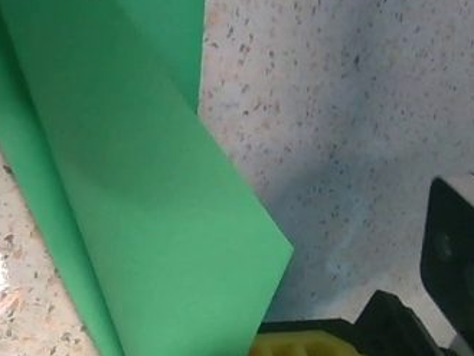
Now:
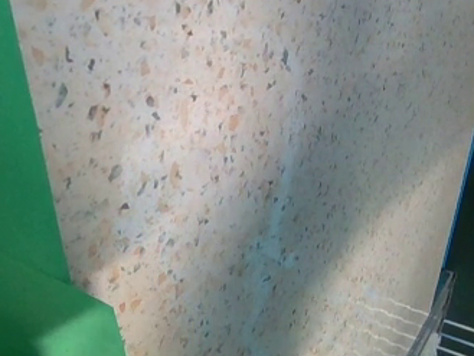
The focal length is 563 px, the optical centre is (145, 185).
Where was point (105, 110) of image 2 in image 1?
[248, 49]
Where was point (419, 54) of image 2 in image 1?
[471, 102]
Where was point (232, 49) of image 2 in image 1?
[323, 41]
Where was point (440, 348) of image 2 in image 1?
out of view
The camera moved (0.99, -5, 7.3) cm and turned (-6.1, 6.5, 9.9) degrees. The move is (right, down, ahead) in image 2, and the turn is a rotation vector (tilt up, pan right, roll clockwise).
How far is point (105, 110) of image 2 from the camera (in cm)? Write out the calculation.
In image 1: (248, 49)
Lens distortion: small
Corrected for the turn = (248, 49) rotated by (6.1, -6.5, -9.9) degrees = (155, -25)
Disparity in y = -25 - 110 = -135 px
Pixels from centre = -25 - 185 = -210 px
Depth = (focal length * move down - pixels from centre * move ahead) / disparity = (563 * (-5) - (-210) * 7.3) / (-135) = (-2815 - (-1533)) / (-135) = -1282 / (-135) = 9.5 cm
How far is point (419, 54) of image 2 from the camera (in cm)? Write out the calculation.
In image 1: (471, 102)
Lens distortion: small
Corrected for the turn = (471, 102) rotated by (6.1, -6.5, -9.9) degrees = (375, -2)
Disparity in y = -2 - 54 = -56 px
Pixels from centre = -2 - 185 = -187 px
Depth = (focal length * move down - pixels from centre * move ahead) / disparity = (563 * (-5) - (-187) * 7.3) / (-56) = (-2815 - (-1365.1)) / (-56) = -1449.9 / (-56) = 25.9 cm
